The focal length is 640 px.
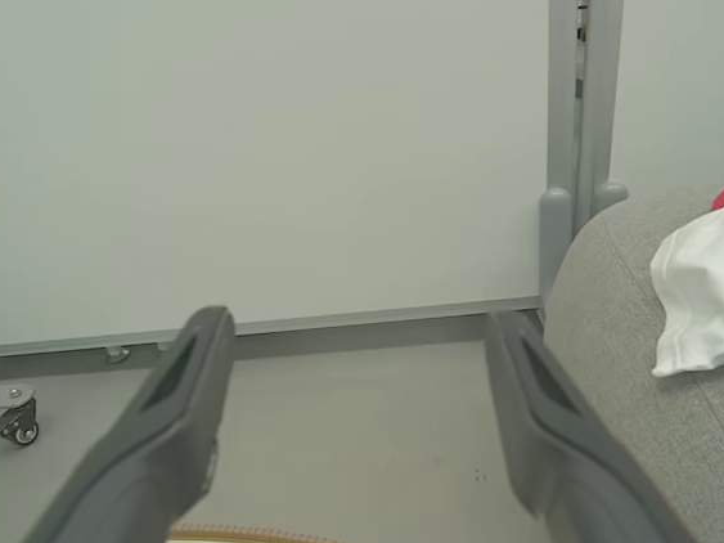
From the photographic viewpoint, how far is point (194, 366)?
95mm

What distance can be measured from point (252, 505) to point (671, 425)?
516 millimetres

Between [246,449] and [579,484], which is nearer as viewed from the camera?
[579,484]

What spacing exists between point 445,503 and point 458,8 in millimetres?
548

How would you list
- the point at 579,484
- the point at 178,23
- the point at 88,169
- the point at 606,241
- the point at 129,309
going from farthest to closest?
the point at 129,309
the point at 88,169
the point at 178,23
the point at 606,241
the point at 579,484

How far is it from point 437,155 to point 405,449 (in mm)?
364

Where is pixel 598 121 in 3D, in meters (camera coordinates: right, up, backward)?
(0.281, 0.178, -0.764)

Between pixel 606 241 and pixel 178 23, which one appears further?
pixel 178 23

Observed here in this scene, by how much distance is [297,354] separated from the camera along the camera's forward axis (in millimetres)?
968

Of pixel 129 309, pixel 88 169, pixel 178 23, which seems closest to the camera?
pixel 178 23

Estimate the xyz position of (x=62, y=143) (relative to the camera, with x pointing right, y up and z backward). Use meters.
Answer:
(-0.384, 0.163, -0.790)

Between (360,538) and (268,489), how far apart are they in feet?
0.441

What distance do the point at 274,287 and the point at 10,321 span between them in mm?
413

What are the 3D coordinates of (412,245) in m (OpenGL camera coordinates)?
(0.066, 0.034, -0.851)

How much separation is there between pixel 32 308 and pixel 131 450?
95.4 cm

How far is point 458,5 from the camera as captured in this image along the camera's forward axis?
27.88 inches

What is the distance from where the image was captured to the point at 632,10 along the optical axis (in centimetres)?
70.5

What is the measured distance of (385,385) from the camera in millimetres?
874

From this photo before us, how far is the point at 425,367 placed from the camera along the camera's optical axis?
899mm

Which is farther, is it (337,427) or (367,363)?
(367,363)

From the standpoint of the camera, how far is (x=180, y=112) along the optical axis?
77.0cm

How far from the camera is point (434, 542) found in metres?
0.649

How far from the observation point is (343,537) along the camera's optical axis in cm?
66.9
